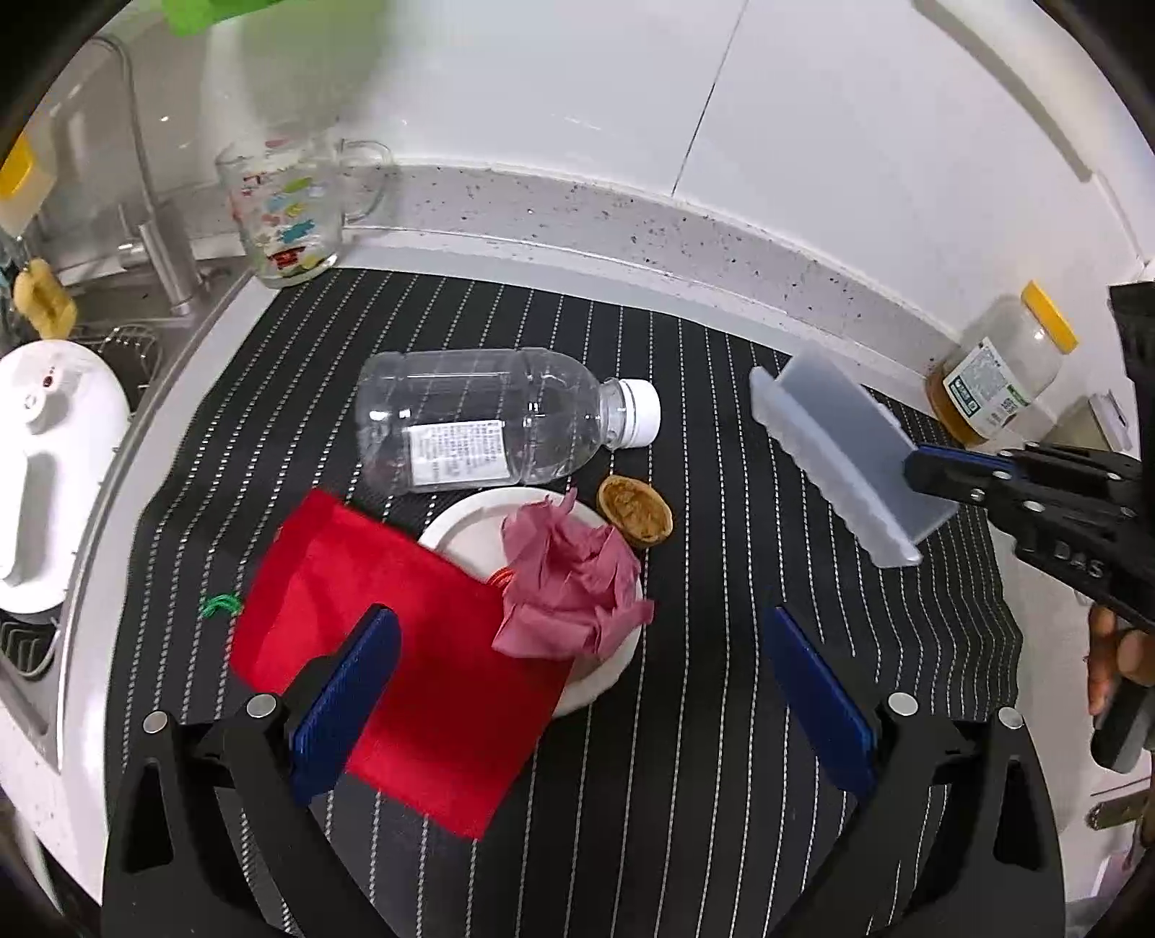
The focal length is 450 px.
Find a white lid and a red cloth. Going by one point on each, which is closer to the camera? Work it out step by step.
White lid: at (643, 408), depth ≈ 18.8 cm
Red cloth: at (459, 718), depth ≈ 13.4 cm
Comparison: 13.4 < 18.8
Answer: red cloth
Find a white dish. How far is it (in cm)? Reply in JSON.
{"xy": [467, 532], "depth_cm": 17.3}
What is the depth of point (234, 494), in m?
0.169
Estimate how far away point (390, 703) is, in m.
0.132
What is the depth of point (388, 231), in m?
0.283
